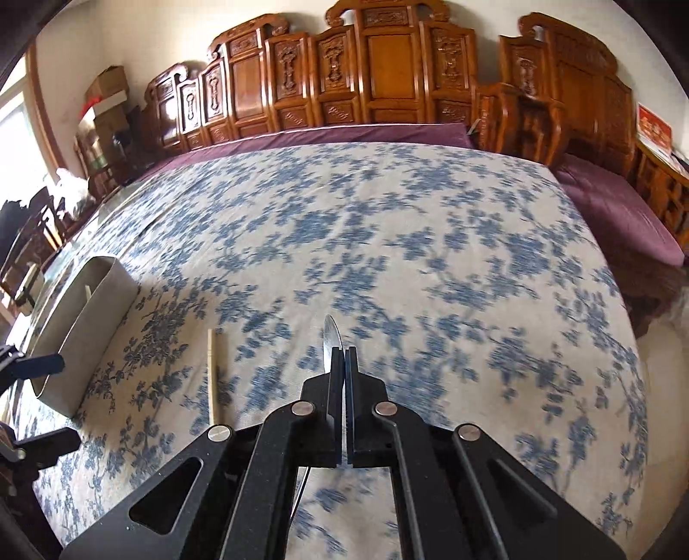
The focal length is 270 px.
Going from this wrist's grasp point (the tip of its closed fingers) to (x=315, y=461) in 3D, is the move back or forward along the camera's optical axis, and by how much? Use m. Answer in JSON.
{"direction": "back", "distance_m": 0.063}

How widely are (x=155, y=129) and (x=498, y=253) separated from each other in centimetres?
207.8

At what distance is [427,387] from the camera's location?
0.154m

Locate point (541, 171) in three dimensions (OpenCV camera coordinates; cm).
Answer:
(34.9, -21.0, 33.4)

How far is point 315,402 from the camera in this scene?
86mm

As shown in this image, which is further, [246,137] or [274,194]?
[246,137]

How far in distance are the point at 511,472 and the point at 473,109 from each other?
1.119 m

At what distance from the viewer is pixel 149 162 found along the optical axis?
1.361m

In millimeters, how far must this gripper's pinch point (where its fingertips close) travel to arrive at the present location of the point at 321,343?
61

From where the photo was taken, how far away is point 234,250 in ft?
0.910

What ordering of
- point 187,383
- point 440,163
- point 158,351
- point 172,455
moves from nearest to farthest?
point 172,455
point 187,383
point 158,351
point 440,163

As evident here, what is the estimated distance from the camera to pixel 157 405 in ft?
0.537

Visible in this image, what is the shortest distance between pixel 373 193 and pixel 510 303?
0.210m

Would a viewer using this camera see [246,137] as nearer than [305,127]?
No

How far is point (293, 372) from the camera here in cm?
17.5

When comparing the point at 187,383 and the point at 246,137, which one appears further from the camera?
the point at 246,137

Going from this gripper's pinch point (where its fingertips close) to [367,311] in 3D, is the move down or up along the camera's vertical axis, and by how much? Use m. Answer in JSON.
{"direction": "up", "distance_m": 0.021}

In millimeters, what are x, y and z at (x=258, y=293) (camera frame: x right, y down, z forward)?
(-76, 2, 229)

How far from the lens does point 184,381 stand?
17.7cm

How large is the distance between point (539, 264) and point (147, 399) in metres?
0.378

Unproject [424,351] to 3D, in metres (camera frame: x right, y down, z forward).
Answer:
(0.055, 0.041, 0.172)

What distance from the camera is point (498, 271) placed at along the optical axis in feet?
0.679

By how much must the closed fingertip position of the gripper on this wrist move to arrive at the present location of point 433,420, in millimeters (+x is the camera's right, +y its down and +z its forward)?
(53, 42, 11)

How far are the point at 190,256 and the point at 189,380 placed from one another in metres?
0.172

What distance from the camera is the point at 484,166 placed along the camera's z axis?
347 mm

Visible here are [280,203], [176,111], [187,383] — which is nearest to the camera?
[187,383]

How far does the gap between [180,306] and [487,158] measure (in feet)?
1.640
